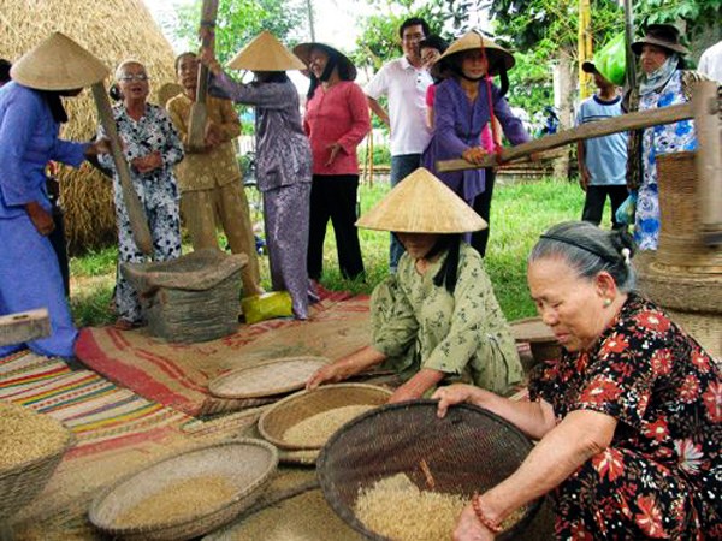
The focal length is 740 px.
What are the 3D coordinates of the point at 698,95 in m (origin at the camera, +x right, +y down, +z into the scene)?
(0.86, -0.44, 1.88)

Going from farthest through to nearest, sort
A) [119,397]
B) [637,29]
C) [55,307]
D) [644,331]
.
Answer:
1. [637,29]
2. [55,307]
3. [119,397]
4. [644,331]

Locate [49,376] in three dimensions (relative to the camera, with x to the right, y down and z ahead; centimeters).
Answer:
(-167, 57, 398)

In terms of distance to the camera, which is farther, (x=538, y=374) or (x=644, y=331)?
(x=538, y=374)

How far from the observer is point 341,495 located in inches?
81.3

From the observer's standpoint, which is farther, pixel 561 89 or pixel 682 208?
pixel 561 89

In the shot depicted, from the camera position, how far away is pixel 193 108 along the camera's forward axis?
15.3ft

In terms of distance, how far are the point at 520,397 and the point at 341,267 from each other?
10.5 ft

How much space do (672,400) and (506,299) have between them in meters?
3.23

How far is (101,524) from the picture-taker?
217 cm

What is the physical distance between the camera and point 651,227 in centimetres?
417

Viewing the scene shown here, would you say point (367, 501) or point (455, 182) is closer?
point (367, 501)

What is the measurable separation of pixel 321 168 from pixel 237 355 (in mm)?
1811

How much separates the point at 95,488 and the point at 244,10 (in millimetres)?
11031

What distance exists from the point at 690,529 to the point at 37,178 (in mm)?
3845

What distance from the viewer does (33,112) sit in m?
4.09

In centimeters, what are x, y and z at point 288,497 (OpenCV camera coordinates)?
(-24, 73, 239)

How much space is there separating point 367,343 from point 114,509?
2043mm

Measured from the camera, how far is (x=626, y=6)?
453 centimetres

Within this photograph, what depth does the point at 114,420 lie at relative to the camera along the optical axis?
130 inches

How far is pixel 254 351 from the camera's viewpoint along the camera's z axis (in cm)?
420

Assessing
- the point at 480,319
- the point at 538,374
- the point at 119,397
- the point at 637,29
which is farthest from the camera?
the point at 637,29

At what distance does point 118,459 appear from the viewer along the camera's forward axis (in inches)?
113
